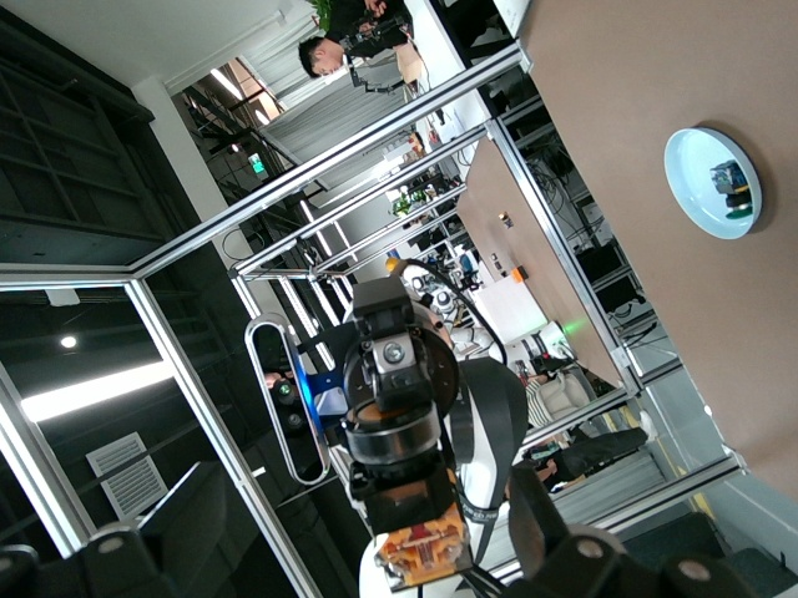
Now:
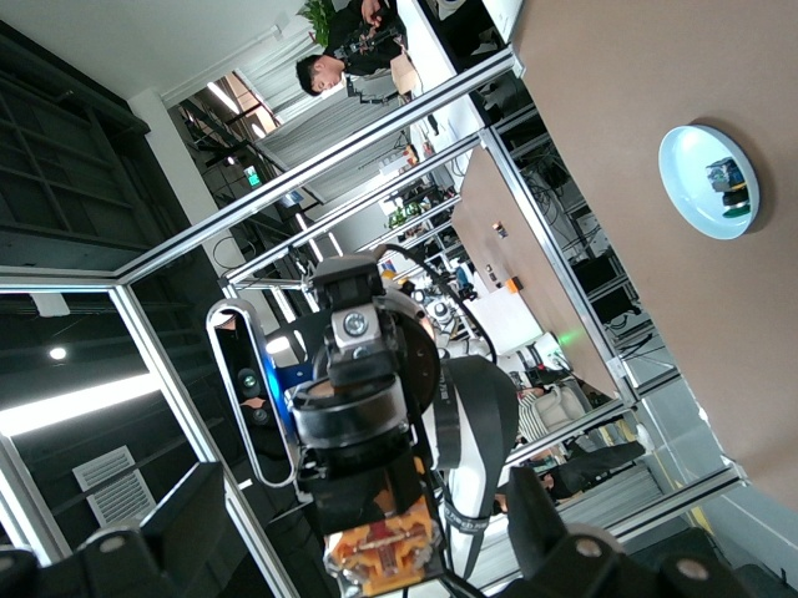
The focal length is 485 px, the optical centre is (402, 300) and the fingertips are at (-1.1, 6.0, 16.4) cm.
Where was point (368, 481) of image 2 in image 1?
[411, 492]
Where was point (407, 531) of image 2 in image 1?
[442, 532]
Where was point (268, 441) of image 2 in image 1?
[303, 444]
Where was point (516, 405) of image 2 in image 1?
[525, 402]
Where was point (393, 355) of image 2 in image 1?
[429, 383]
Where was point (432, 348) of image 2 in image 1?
[451, 359]
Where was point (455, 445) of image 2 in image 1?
[469, 442]
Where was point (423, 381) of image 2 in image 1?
[444, 391]
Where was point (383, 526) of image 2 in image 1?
[422, 528]
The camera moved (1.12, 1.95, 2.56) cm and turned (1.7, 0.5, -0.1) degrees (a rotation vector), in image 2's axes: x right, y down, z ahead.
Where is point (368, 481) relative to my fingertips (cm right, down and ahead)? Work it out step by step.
Same point in image 1: (411, 492)
Lens distortion: small
Corrected for the turn = (411, 492) rotated by (-1.7, -0.5, 0.1) degrees = (406, 509)
Parallax in x = 406 − 368 = 38 px
Pixels from centre = 406 − 402 = 4 px
Depth = (focal length × move right − pixels from centre × move ahead) ÷ parallax = (485 × 1.12 − 4 × 2.56) ÷ 38 = (543.2 − 10.24) ÷ 38 = 532.96 ÷ 38 = 14.0 cm
Right of the camera = (x − centre x) × depth ÷ focal length = (368 − 402) × 14.0 ÷ 485 = -1.0 cm
Down from the camera = (y − centre y) × depth ÷ focal length = (481 − 300) × 14.0 ÷ 485 = 5.2 cm
Offset = (right, down, depth) − fingertips = (-1.0, 5.2, 14.0) − (-1.1, 6.0, 16.4) = (0.1, -0.8, -2.4) cm
Between the fingers? yes
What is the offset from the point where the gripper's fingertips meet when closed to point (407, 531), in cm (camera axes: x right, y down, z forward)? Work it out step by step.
Same point in image 1: (442, 532)
Lens distortion: small
Corrected for the turn = (442, 532) rotated by (-1.7, -0.5, 0.1) degrees = (438, 550)
Parallax in x = 438 − 407 = 31 px
Pixels from centre = 438 − 402 = 36 px
Depth = (focal length × move right − pixels from centre × move ahead) ÷ parallax = (485 × 1.12 − 36 × 2.56) ÷ 31 = (543.2 − 92.16) ÷ 31 = 451.04 ÷ 31 = 14.5 cm
Right of the camera = (x − centre x) × depth ÷ focal length = (407 − 402) × 14.5 ÷ 485 = 0.1 cm
Down from the camera = (y − centre y) × depth ÷ focal length = (531 − 300) × 14.5 ÷ 485 = 6.9 cm
Offset = (right, down, depth) − fingertips = (0.1, 6.9, 14.5) − (-1.1, 6.0, 16.4) = (1.2, 0.9, -1.9) cm
Between the fingers? yes
